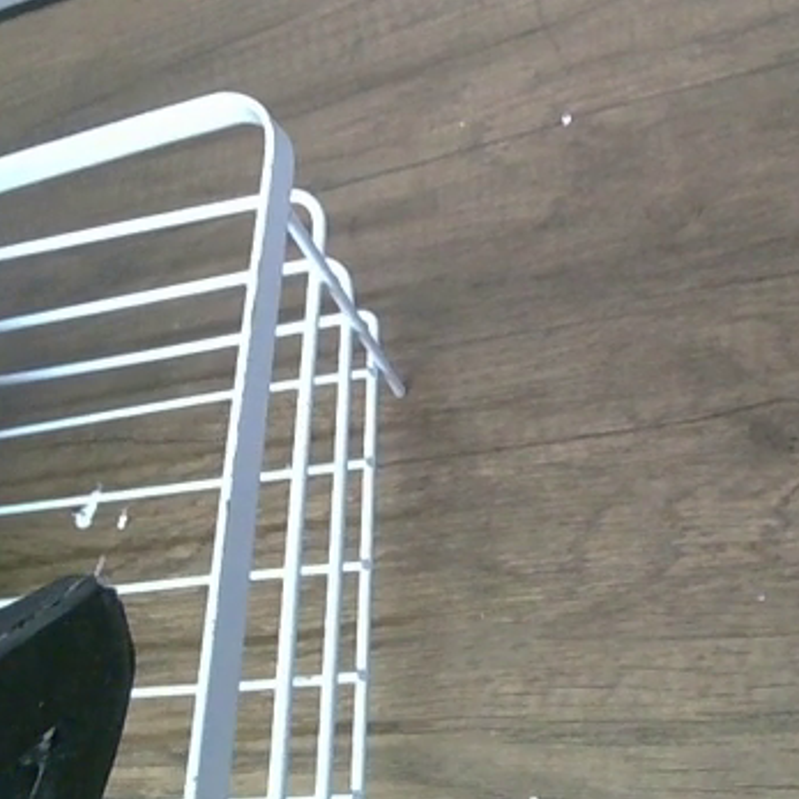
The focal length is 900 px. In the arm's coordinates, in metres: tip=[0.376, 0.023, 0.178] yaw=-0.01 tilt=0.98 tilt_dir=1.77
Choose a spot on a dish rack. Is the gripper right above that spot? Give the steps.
Dish rack: at (17, 374)
Spot straight below the gripper: (725, 733)
Error right in the image ≈ -0.274 m
Error up in the image ≈ 0.136 m
Image right, in the arm's axes = (cos(yaw), sin(yaw)) = (cos(-0.01), sin(-0.01)) = (1.000, -0.010)
Image up, in the arm's axes = (-sin(yaw), cos(yaw)) = (0.010, 1.000)
Move = error right * image right + error up * image up = -0.274 * (1.000, -0.010) + 0.136 * (0.010, 1.000) = (-0.273, 0.139) m
New position = tip + move = (0.376, 0.023) + (-0.273, 0.139) = (0.103, 0.162) m
Distance to move = sqrt((-0.273)^2 + 0.139^2) = 0.306 m
Lined up (within 0.02 m)? 0.306 >= 0.02, so no
